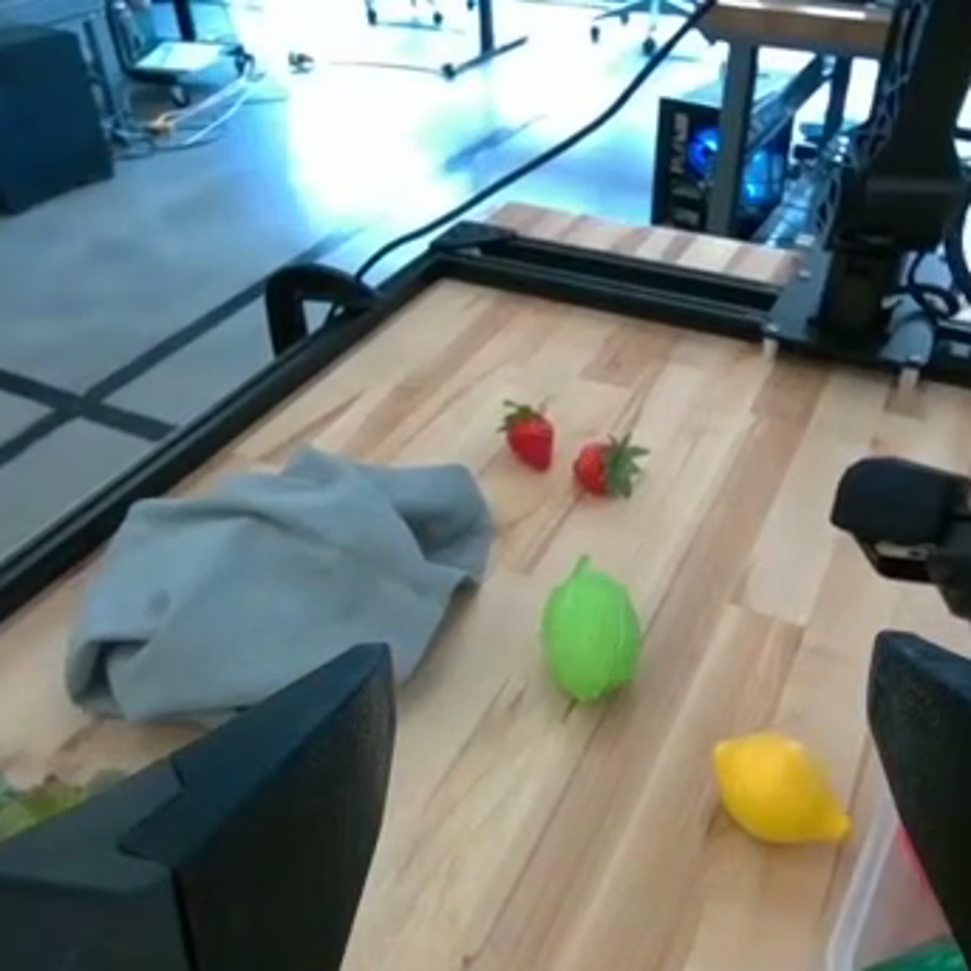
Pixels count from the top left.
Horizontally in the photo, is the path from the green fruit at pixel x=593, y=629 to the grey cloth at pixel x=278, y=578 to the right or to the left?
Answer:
left
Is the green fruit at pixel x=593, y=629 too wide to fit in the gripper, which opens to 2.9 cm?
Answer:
yes
